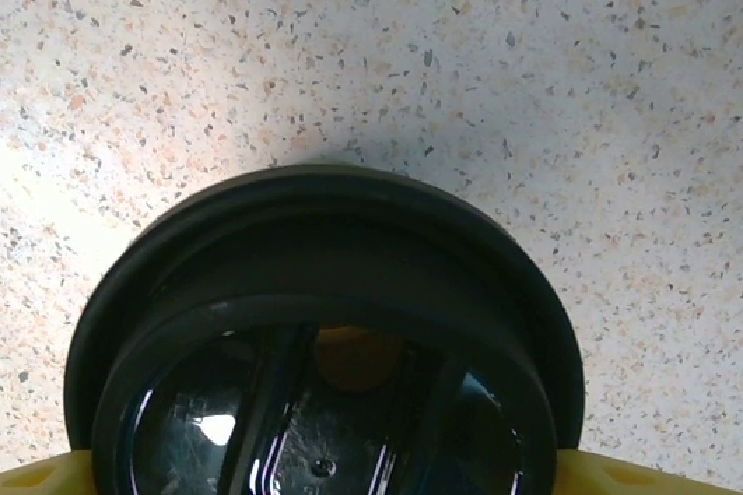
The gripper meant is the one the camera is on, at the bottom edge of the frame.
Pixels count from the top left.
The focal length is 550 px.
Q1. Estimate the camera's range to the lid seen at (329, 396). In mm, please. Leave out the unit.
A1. 80

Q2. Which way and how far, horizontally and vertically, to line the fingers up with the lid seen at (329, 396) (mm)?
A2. 0 right; 21 up

